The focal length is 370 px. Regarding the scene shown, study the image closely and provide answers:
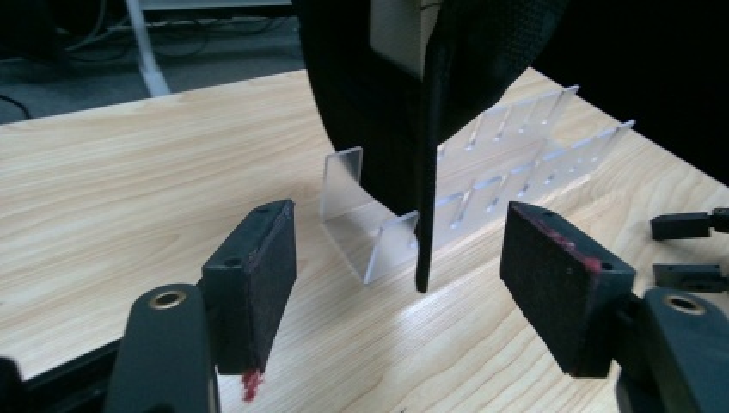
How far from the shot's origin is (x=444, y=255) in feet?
1.08

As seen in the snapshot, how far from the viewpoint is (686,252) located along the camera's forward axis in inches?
14.15

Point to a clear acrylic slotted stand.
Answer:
(480, 195)

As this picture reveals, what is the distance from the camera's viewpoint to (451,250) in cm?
33.3

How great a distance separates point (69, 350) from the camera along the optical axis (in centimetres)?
21.2
